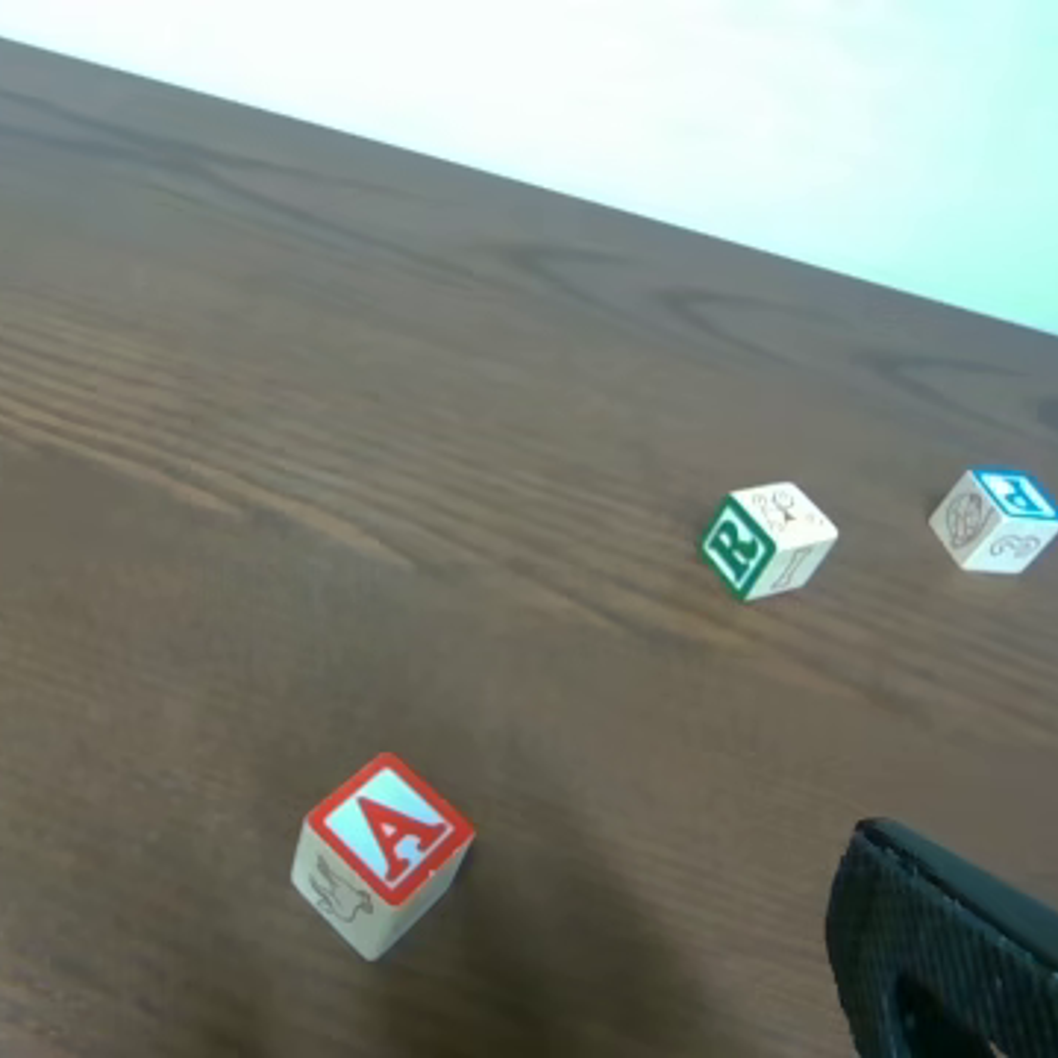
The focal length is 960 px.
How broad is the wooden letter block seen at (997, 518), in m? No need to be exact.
0.04 m

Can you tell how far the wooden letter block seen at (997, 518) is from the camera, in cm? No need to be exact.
36 cm

